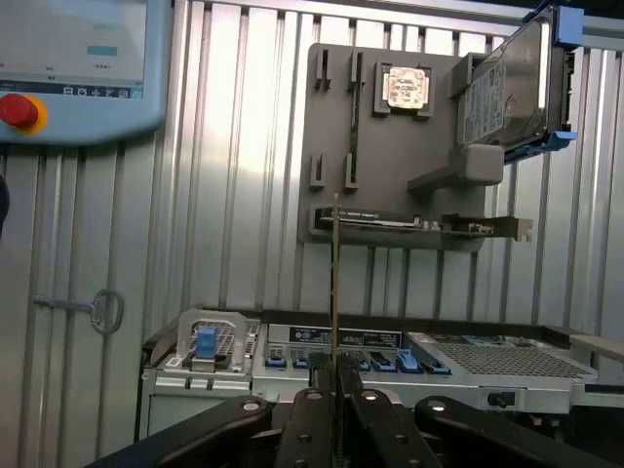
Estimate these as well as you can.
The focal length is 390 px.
1. what is distance of the fixture plate at [390, 186] to the camera
[cm] Return JSON.
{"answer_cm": 42}
2. I want to know how far the red button at [19, 109] is from the camera. [cm] Return JSON.
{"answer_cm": 35}
3. Depth of the spot at pixel [45, 253] from the viewer? [cm] Return JSON.
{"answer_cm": 40}
4. the camera and the spot at pixel [84, 268] less than 78cm apart? Return JSON.
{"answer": true}
5. What distance is the spot at pixel [463, 79] from the camera at? [cm] Return JSON.
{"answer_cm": 40}
6. What's the distance to the spot at pixel [453, 421] from the camera position? [cm] Return JSON.
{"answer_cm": 9}
7. What is the true 3D distance from the spot at pixel [328, 200] to the red button at [19, 109]? [cm] Return JSON.
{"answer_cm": 30}
